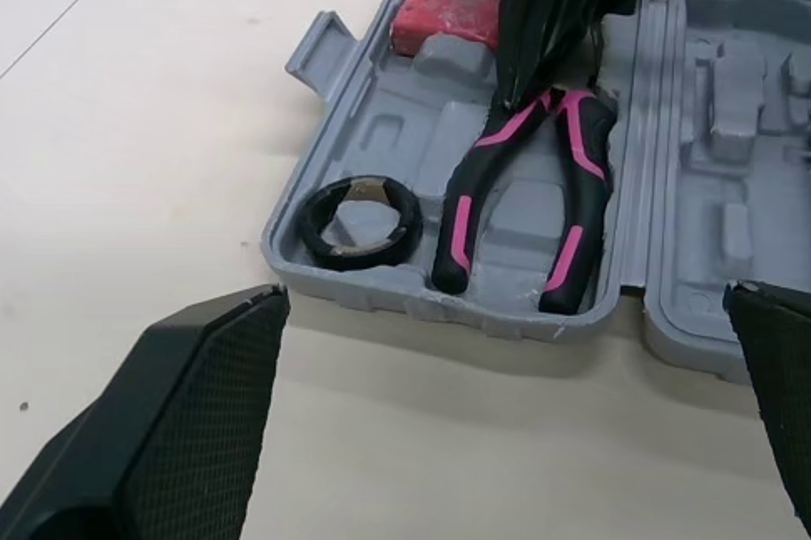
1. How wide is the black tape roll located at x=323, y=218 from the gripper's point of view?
4.4 cm
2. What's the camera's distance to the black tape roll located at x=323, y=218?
24.1 cm
